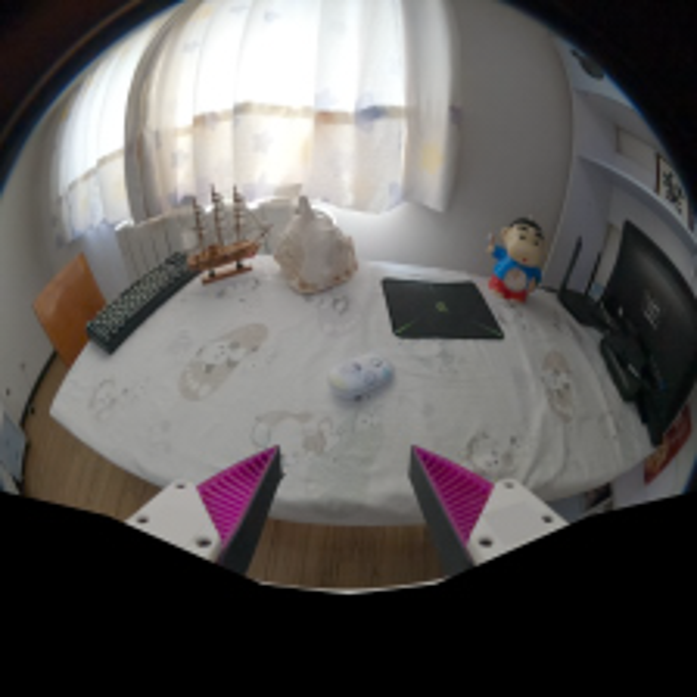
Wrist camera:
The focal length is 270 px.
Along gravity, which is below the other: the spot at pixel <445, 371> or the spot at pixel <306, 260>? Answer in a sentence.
The spot at pixel <445, 371> is lower.
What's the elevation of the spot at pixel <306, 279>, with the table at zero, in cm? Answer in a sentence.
It's 2.7 centimetres up.
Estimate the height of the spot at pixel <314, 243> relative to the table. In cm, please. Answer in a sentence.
Its height is 10.1 centimetres.
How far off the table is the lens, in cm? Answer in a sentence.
It's 32.6 centimetres up.
